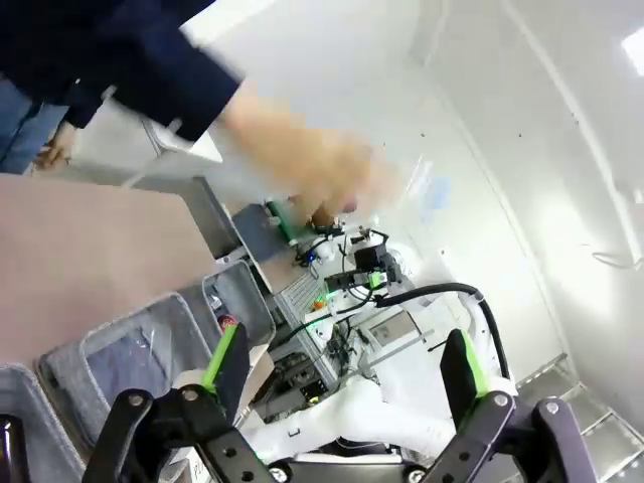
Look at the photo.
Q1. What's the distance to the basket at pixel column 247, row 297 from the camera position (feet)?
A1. 3

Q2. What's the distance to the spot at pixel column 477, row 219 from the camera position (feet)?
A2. 9

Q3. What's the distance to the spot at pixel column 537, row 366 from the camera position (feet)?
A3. 9

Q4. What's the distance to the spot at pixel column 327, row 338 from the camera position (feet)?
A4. 7

